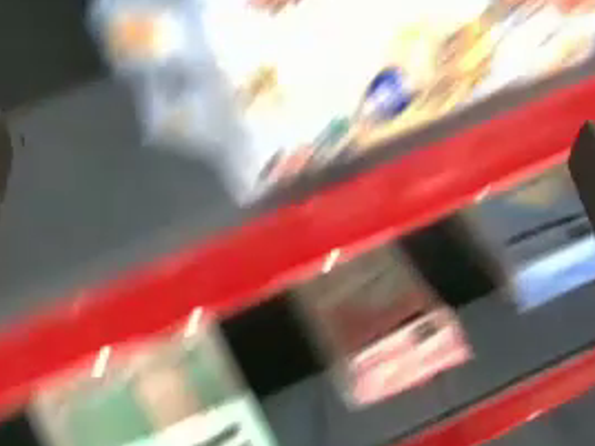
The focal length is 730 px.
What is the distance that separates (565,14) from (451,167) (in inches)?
3.43

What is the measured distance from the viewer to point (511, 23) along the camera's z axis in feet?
1.08

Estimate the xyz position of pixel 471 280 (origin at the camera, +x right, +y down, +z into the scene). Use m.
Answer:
(0.177, 0.058, 0.771)

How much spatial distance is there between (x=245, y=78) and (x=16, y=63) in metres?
0.22

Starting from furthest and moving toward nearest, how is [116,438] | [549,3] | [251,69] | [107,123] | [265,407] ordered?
[265,407] → [116,438] → [107,123] → [549,3] → [251,69]

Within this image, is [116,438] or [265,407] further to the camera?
[265,407]

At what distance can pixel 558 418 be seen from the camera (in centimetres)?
105.2

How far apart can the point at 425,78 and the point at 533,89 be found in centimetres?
6.4

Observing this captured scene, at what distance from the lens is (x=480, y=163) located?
14.69 inches

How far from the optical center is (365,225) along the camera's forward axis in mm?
372

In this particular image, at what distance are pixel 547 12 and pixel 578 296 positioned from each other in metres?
0.48

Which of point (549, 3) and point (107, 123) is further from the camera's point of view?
point (107, 123)

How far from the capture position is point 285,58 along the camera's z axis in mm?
287

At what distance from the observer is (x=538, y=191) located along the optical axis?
774mm

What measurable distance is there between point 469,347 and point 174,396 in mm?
287

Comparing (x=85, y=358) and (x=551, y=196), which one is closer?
(x=85, y=358)

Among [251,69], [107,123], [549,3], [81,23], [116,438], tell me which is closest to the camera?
[251,69]

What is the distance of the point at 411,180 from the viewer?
0.36m

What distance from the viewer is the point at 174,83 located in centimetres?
34.0

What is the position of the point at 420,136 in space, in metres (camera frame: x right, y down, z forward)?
(0.059, -0.042, 0.354)

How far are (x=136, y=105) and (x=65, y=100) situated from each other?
45 millimetres

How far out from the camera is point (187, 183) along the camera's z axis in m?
0.37

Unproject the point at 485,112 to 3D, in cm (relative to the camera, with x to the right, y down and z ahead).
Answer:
(8.9, -5.3, 35.2)
